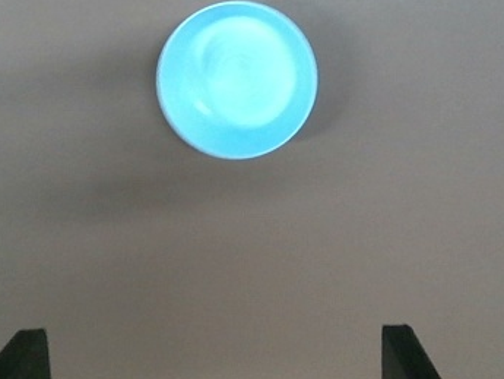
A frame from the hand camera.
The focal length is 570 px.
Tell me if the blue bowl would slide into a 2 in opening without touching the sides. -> Nope.
